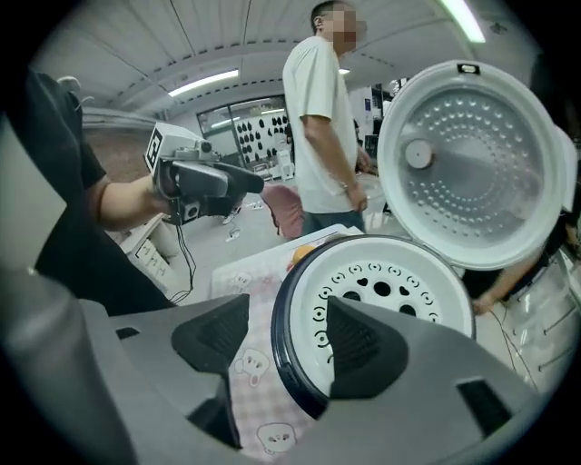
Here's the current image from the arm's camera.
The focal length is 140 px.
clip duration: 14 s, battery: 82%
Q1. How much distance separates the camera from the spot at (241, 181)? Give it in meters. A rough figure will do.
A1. About 0.2m

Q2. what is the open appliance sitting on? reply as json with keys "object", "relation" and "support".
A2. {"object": "open appliance", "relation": "on", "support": "table with a checked cloth"}

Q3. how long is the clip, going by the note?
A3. the clip is 14 s long.

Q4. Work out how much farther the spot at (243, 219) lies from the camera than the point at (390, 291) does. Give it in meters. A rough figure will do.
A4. About 2.3m

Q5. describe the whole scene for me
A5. it's a bright indoor workspace with long ceiling lights, seen through a fisheye lens. a person in a white t-shirt stands in the middle, while someone in dark clothes on the left holds a grey handheld device. a checked cloth with cartoon animals covers the table in front.

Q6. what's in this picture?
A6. a wide-angle view past a gripper's dark jaws at an open rice-cooker-like appliance with a white tray full of holes, with people standing around in a bright room.

